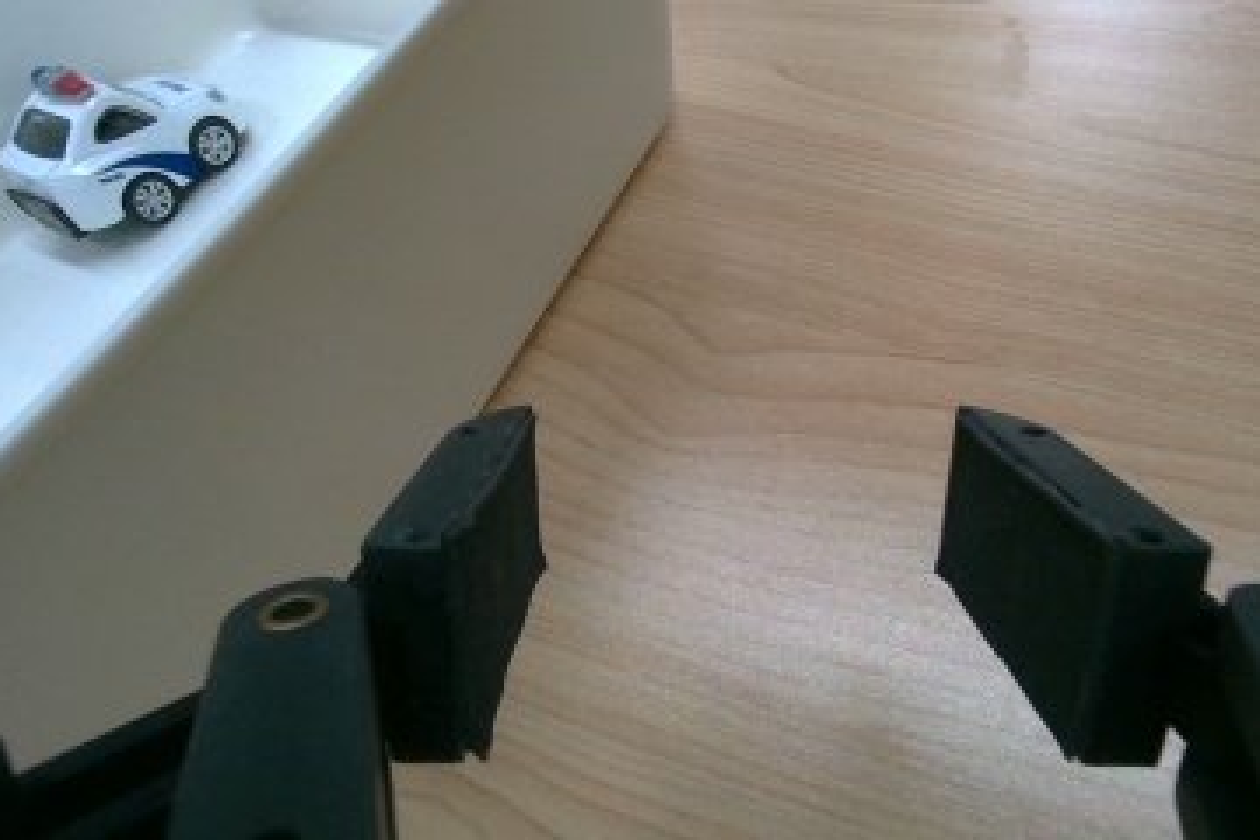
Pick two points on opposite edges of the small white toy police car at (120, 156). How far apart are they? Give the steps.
Physical span ≈ 4.3 cm
Edges: (116, 225), (126, 82)
Span in the image = √((126 − 116)² + (225 − 82)²) = 143 px
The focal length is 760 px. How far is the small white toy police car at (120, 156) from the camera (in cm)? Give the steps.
Depth = focal length × physical span / span in the image = 760 × 4.3 / 143 = 22.9 cm
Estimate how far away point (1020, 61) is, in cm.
23.1
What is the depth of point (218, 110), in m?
0.238
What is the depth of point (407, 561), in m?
0.066
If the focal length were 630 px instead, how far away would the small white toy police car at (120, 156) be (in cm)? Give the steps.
Depth = focal length × physical span / span in the image = 630 × 4.3 / 143 = 18.9 cm
